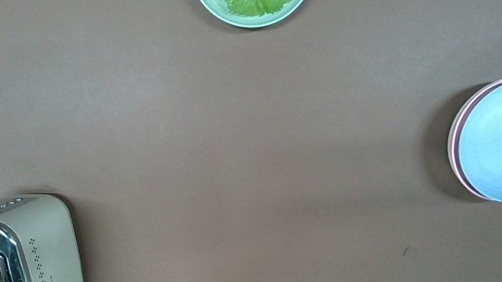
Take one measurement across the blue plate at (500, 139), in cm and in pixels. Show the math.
True span ≈ 16.8 cm
Opposite edges: (488, 94), (488, 197)
Span in pixels = 197 - 94 = 103 px
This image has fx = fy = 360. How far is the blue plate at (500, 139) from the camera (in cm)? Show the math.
Depth = focal length · true span / span in pixels = 360 · 16.8 / 103 = 58.7 cm
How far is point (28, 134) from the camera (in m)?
0.63
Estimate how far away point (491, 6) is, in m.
0.57
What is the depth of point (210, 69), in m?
0.60
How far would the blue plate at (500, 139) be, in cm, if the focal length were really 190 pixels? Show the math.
Depth = focal length · true span / span in pixels = 190 · 16.8 / 103 = 31.0 cm
